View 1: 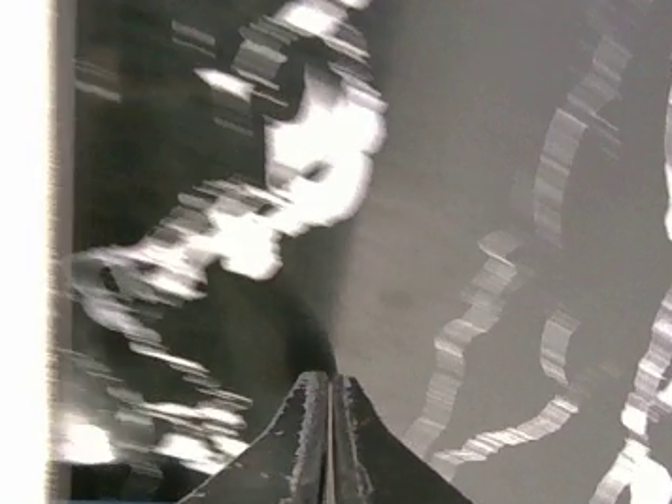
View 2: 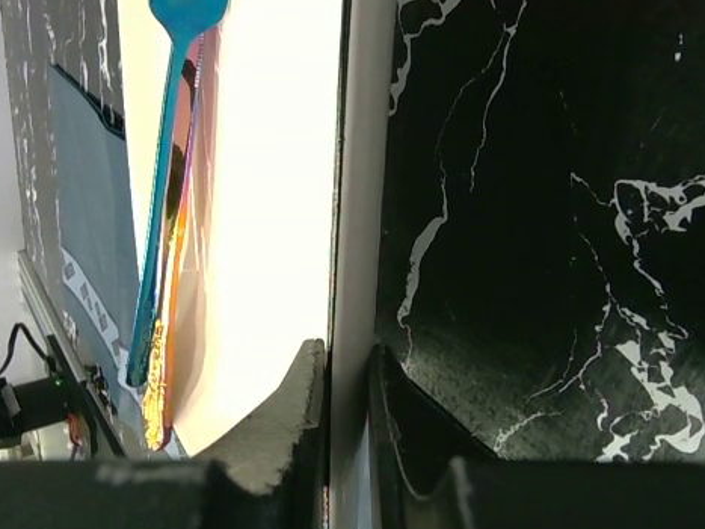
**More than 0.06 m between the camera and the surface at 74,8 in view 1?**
yes

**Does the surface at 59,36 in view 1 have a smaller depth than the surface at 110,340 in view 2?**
yes

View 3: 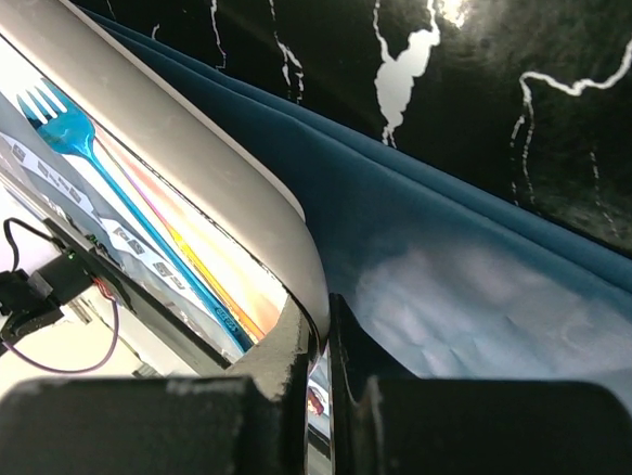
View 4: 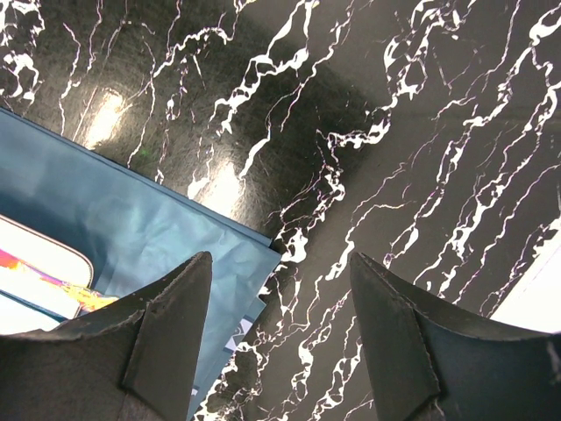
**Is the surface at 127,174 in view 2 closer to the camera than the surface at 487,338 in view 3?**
no

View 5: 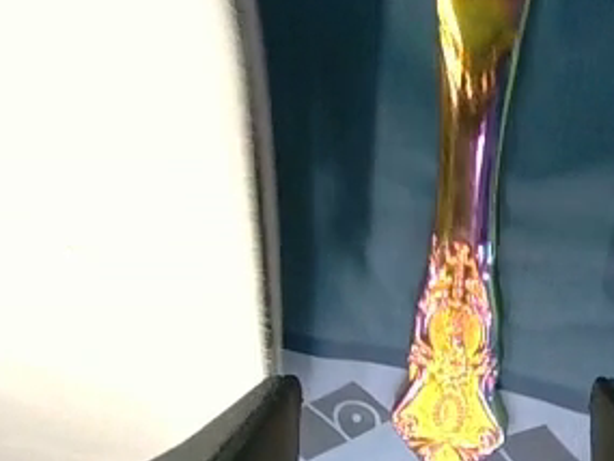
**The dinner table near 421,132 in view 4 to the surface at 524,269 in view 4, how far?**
around 0.216 m

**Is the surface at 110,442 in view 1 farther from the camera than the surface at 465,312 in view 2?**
no

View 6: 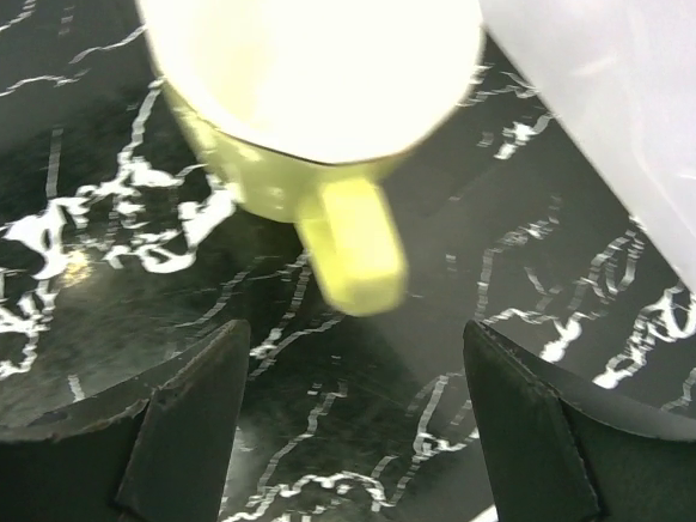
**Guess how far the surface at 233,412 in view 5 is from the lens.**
around 0.130 m

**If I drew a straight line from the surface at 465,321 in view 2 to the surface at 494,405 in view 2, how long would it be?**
around 0.030 m

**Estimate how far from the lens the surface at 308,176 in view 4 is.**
around 0.359 m

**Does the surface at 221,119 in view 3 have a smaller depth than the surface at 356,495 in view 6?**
yes

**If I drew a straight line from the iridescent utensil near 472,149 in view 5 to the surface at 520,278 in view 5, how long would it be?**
around 0.031 m

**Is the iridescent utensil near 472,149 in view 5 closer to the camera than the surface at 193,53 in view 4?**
yes

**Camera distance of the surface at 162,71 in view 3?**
around 0.173 m

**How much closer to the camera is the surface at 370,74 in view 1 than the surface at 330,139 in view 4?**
0.209 m

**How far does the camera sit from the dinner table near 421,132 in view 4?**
around 0.354 m

